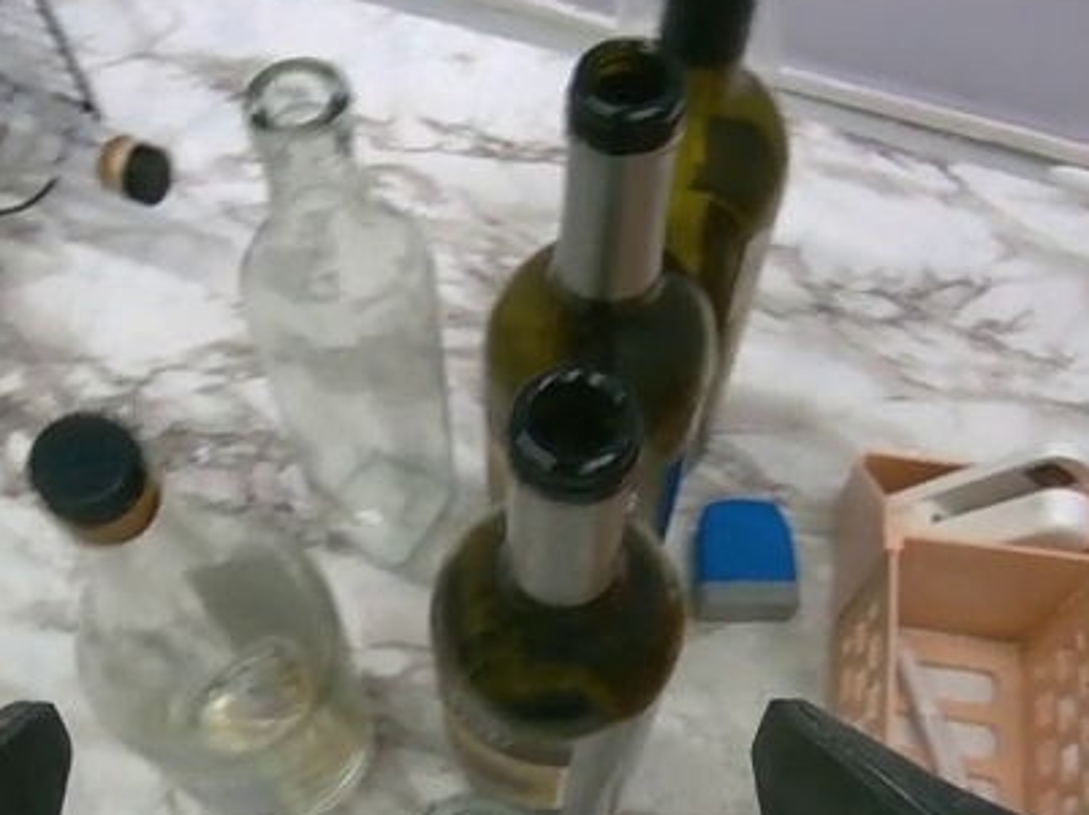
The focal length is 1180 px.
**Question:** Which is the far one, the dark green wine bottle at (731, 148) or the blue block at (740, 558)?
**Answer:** The blue block.

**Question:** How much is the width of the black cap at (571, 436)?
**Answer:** 0.026 m.

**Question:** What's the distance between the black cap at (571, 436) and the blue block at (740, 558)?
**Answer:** 0.293 m.

